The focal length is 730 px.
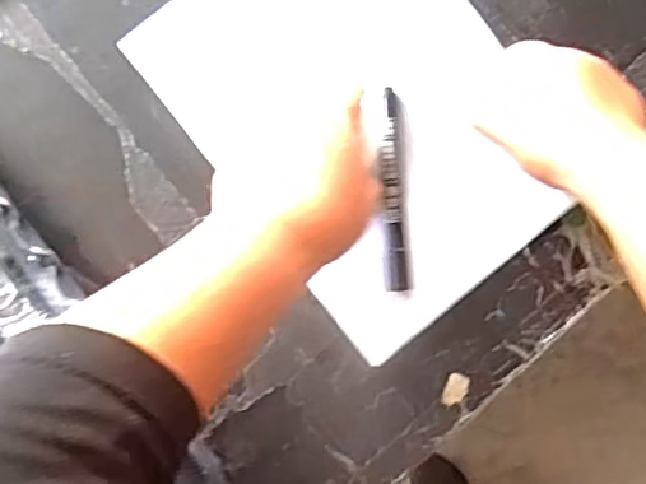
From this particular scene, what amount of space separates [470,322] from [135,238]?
0.772 ft

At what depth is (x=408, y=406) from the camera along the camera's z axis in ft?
1.571

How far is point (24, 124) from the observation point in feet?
1.753

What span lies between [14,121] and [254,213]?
0.251 metres

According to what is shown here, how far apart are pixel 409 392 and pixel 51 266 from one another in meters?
0.241

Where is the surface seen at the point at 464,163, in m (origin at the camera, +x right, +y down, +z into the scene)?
(0.098, -0.054, 0.495)

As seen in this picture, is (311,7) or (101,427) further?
(311,7)

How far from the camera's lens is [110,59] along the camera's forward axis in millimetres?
545

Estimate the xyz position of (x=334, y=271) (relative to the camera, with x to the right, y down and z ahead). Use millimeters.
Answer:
(8, 20, 497)

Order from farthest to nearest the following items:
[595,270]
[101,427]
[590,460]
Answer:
[590,460] → [595,270] → [101,427]

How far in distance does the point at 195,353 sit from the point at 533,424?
3.769 ft

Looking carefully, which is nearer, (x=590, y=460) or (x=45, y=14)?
(x=45, y=14)

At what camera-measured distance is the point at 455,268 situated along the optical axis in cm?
48.8

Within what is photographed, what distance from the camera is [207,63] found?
53.3 cm

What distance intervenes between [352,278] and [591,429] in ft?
3.092

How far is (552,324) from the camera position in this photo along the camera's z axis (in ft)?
1.580

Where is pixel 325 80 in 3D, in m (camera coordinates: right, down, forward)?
(0.002, -0.115, 0.513)

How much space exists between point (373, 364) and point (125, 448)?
0.232 m

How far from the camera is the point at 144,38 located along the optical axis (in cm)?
54.4

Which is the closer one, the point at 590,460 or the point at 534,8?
the point at 534,8

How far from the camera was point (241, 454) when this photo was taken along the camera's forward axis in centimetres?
48.4

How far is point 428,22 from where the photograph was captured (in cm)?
48.5

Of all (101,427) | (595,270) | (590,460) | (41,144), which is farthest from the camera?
(590,460)
